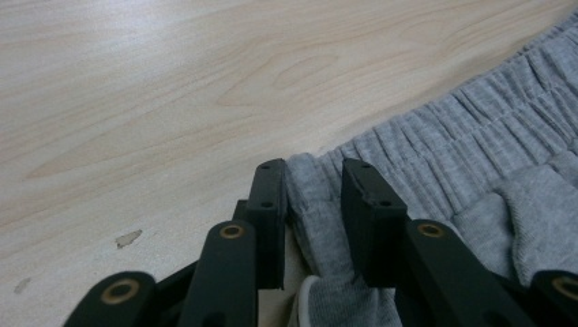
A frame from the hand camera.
Query: From the camera's point of view, is the gathered waistband at (438, 143) more than 290 mm away?
1. No 2. Yes
Result: 1
Query: Depth reading at point (325, 112)?
1. 238 mm 2. 421 mm 3. 745 mm 4. 135 mm
Result: 4
Query: Camera distance of point (111, 251)?
1. 25 mm 2. 50 mm 3. 210 mm 4. 103 mm
Result: 4
Query: How far is the gathered waistband at (438, 143) to point (111, 251)?
1. 64 mm 2. 531 mm 3. 263 mm 4. 130 mm
Result: 4
Query: Next, the distance between point (128, 168) and point (325, 112).
1. 119 mm 2. 85 mm
Result: 2
Query: Which object, point (404, 271) or point (228, 157), has more distance to the camera?
1. point (404, 271) 2. point (228, 157)
Result: 2
Query: Now find how far point (228, 157) is from point (526, 45).
1. 174 mm 2. 309 mm 3. 552 mm 4. 97 mm
Result: 1
Query: How far does the camera sit from point (526, 45)?
1. 162 mm 2. 99 mm 3. 266 mm 4. 61 mm
Result: 1
